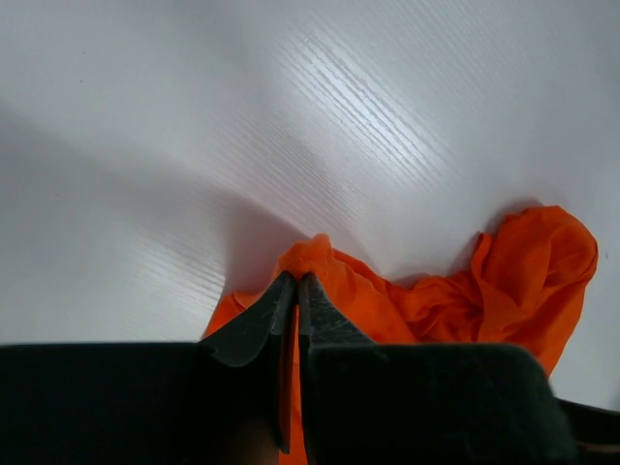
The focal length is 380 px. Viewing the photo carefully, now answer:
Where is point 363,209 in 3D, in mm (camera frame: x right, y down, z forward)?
(42, -23, 311)

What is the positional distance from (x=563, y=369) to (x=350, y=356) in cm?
59.2

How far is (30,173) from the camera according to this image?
0.755ft

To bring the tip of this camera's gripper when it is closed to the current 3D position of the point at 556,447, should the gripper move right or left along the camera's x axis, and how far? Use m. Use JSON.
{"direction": "right", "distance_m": 0.024}

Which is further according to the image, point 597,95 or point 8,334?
point 597,95

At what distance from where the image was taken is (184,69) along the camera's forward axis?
0.234m

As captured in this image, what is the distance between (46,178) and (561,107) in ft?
1.340

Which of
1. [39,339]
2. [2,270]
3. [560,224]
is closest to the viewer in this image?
[2,270]

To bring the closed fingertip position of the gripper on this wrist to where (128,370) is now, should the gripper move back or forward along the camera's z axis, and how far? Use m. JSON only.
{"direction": "back", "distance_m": 0.117}

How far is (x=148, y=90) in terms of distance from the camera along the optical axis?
0.764 ft

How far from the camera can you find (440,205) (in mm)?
333

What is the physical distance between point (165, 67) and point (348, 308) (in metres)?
0.221

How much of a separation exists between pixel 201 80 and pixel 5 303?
0.655 ft

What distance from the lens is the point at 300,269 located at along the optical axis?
0.153 meters

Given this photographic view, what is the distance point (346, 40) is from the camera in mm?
257

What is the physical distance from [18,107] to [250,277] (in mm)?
182

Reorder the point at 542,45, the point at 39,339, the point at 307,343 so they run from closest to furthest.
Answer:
the point at 307,343, the point at 39,339, the point at 542,45

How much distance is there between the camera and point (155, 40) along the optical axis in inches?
8.81

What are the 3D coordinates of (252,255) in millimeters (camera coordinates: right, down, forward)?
(-47, 13, 296)

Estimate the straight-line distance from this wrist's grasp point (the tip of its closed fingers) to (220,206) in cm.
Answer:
14.4

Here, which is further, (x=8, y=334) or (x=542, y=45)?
(x=542, y=45)

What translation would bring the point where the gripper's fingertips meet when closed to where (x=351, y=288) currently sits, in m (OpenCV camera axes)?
(0.037, 0.025, 0.163)

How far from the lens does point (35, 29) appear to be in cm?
20.5

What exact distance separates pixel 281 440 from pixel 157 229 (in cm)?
20.7

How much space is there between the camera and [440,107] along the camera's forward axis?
29.8 cm

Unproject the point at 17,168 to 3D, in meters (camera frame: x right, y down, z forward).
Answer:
(-0.179, -0.042, 0.227)

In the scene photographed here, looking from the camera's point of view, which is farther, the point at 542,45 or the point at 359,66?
the point at 542,45
